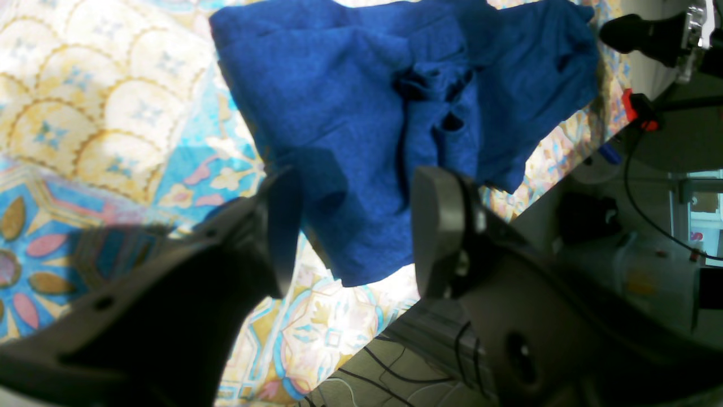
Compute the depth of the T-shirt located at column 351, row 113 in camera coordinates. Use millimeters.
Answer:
177
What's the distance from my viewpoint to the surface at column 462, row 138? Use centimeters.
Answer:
19.7
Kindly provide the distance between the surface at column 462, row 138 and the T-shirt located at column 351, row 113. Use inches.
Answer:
2.9
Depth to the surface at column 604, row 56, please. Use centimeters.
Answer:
50.0
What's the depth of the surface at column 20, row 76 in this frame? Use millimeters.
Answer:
128
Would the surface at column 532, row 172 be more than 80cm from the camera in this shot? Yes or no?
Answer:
no
